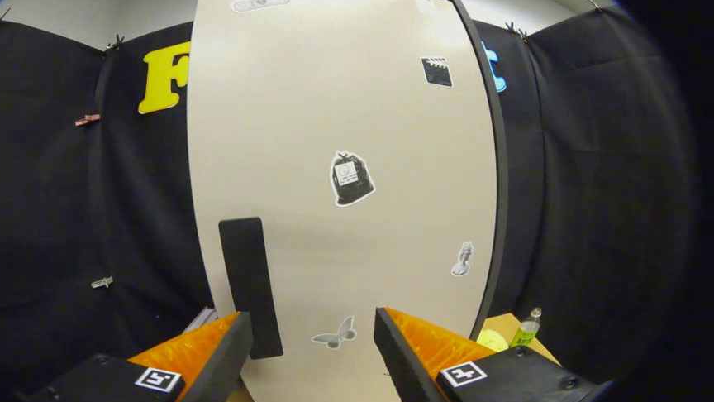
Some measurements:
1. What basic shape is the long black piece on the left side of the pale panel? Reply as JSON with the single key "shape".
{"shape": "rectangle"}
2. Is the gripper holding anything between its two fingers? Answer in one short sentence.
No, the gripper is not holding anything.
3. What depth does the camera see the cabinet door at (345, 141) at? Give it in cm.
25.1cm
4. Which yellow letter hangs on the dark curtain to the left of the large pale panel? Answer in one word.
F
